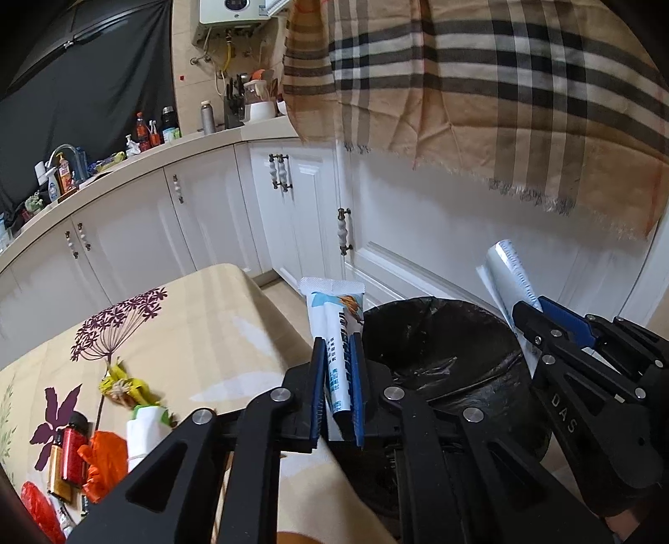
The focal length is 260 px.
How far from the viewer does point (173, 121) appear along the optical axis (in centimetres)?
101.3

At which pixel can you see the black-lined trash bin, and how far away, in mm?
(418,306), 325 mm

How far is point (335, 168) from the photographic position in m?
0.533

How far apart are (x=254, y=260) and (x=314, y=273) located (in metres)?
0.449

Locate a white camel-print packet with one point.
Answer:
(333, 310)

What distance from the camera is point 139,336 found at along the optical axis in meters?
0.202

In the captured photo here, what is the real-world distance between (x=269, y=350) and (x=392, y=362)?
21.9 cm

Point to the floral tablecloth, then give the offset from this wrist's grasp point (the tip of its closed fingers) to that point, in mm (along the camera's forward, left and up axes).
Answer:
(188, 335), offset (72, 137, -15)

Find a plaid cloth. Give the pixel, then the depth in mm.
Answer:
(481, 84), 179 mm

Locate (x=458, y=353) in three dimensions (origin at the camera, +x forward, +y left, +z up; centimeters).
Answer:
(32.9, -17.2, -10.5)

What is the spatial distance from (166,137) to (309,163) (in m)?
1.123

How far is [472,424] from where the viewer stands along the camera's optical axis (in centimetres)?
6.0

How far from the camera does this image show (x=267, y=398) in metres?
0.075

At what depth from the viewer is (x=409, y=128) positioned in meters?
0.273

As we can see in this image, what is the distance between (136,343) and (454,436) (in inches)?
10.77

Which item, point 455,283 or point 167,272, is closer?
point 455,283

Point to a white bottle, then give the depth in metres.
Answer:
(144, 427), 0.105 metres

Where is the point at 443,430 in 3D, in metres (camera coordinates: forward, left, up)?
(0.065, -0.033, -0.046)

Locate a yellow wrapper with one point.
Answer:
(121, 385)

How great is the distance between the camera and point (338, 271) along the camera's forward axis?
711 mm

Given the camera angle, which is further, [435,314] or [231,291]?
[435,314]

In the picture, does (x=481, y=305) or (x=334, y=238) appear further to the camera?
(x=334, y=238)

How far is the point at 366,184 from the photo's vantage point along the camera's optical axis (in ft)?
1.571
